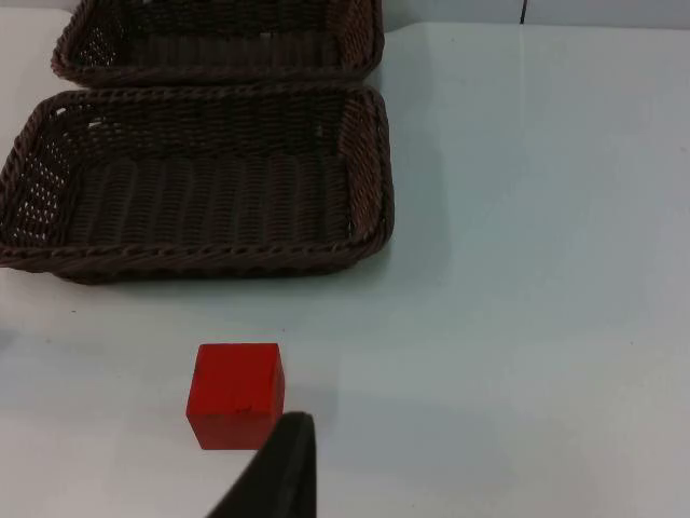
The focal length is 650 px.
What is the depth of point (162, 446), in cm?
41.6
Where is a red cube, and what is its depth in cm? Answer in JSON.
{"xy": [238, 383], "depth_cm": 38.7}
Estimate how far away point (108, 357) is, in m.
0.460
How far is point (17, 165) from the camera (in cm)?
50.2
